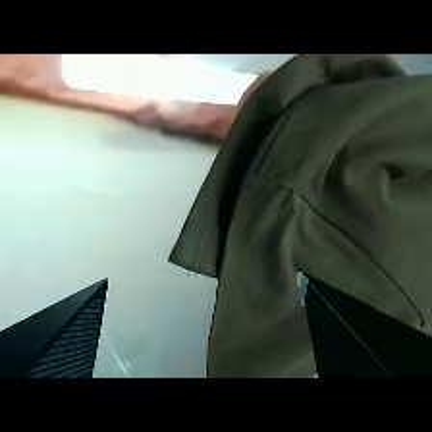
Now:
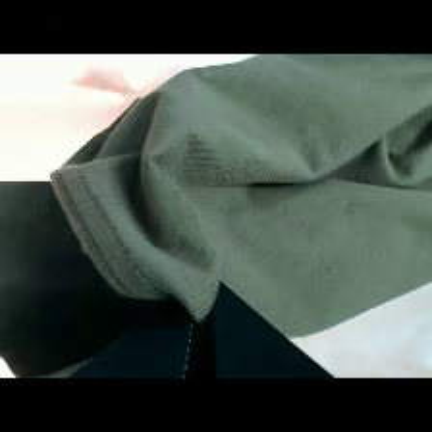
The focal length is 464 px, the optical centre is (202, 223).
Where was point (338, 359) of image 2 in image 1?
out of view
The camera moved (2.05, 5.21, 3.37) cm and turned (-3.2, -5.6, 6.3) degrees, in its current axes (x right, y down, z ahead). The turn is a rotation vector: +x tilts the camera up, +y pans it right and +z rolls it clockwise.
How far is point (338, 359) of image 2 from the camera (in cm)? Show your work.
Match in image 1: out of view, so can't triangulate
Depth ≈ 29.2 cm
